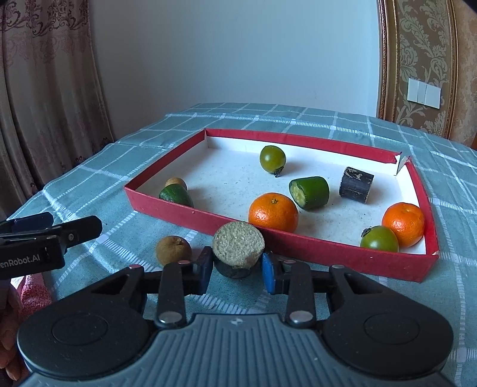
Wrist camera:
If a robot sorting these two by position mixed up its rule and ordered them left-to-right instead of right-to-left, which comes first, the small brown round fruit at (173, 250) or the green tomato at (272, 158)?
the small brown round fruit
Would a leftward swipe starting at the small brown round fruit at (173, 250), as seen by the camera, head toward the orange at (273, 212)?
no
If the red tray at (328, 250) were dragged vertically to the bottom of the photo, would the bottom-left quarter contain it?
no
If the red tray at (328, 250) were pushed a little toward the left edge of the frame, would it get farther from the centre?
no
